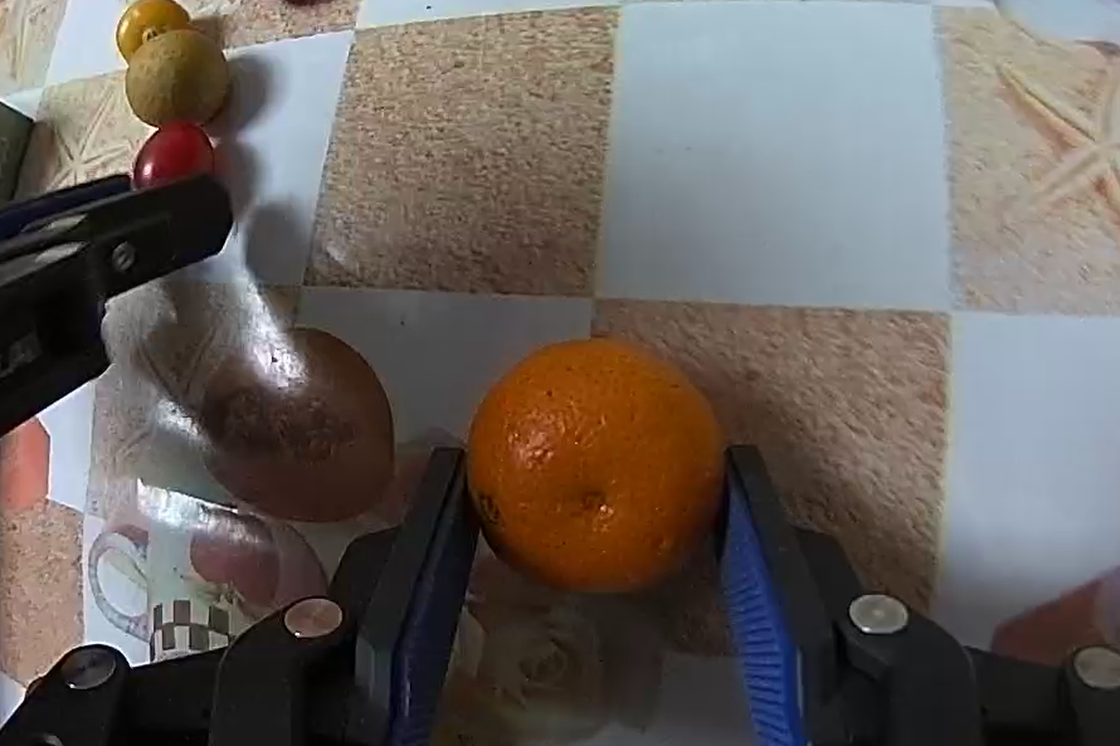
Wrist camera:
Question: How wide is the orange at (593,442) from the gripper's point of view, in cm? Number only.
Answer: 3.7

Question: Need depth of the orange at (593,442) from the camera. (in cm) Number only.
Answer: 10.3

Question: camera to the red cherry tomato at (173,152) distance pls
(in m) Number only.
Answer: 0.155

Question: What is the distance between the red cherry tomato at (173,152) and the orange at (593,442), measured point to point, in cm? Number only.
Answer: 11.9

